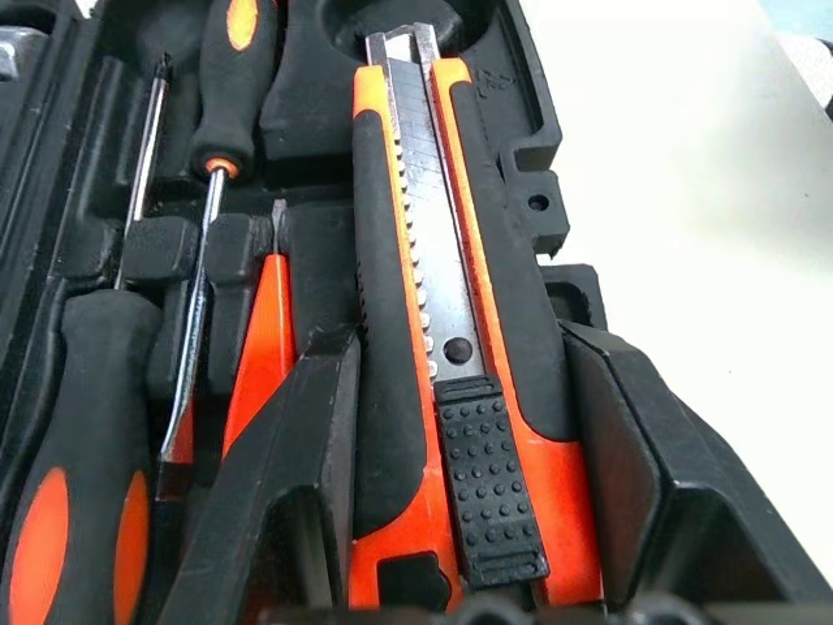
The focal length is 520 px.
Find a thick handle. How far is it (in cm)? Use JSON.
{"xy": [76, 556], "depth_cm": 10.0}
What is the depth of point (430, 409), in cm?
9.1
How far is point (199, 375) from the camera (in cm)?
12.4
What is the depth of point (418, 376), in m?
0.094
